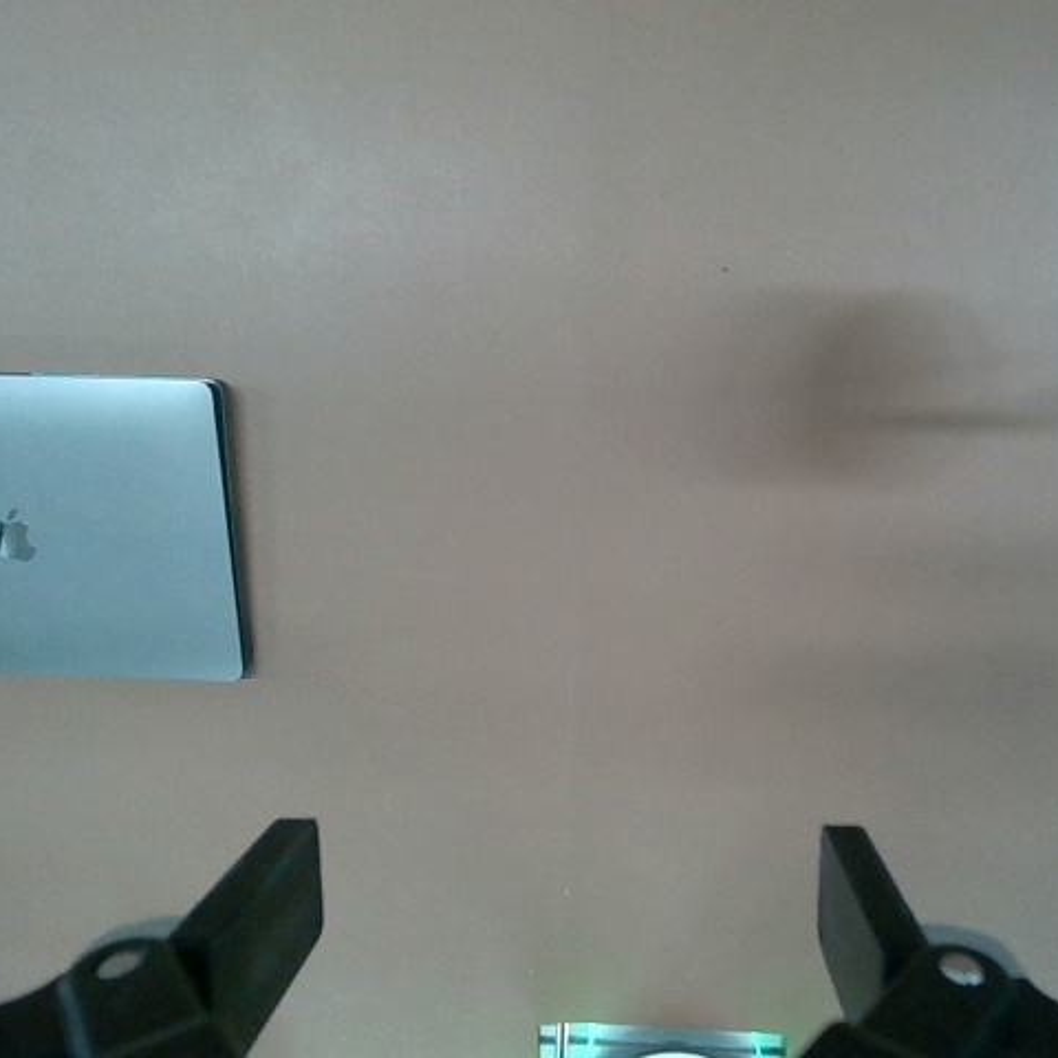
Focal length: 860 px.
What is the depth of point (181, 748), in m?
0.625
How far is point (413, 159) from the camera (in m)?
0.532
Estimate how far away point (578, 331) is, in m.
0.554
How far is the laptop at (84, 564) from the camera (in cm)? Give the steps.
Real size: about 21.0 cm
Edge pixels: (84, 378), (84, 673)
Size in the image = 673 - 378 = 295 px
Distance = focal length * real size / size in the image = 860 * 21.0 / 295 = 61.2 cm
